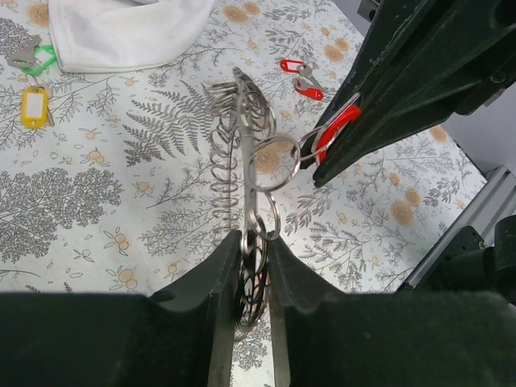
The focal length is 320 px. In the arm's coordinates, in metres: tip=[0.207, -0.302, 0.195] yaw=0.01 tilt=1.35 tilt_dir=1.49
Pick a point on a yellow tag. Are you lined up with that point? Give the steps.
Yellow tag: pixel (35, 98)
Going straight down, the gripper lands at: (185, 295)
Gap right in the picture ≈ -0.177 m
Gap up in the picture ≈ 0.189 m
Picture right, in the arm's axes = (cos(yaw), sin(yaw)) = (cos(0.01), sin(0.01)) = (1.000, 0.010)
Picture up, in the arm's axes = (-sin(yaw), cos(yaw)) = (-0.010, 1.000)
Move = gap right × picture right + gap up × picture up = -0.177 × (1.000, 0.010) + 0.189 × (-0.010, 1.000) = (-0.179, 0.187) m
Goal = tip + move = (0.207, -0.302) + (-0.179, 0.187) = (0.028, -0.115) m
Distance to move = √((-0.179)² + 0.187²) = 0.259 m
Lined up (within 0.02 m)? 0.259 ≥ 0.02, so no
